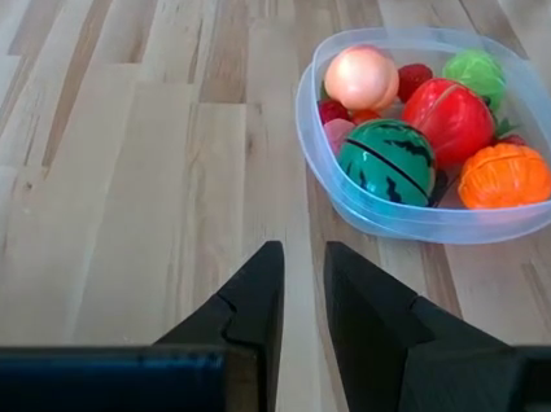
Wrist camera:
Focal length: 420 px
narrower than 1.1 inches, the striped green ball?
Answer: no
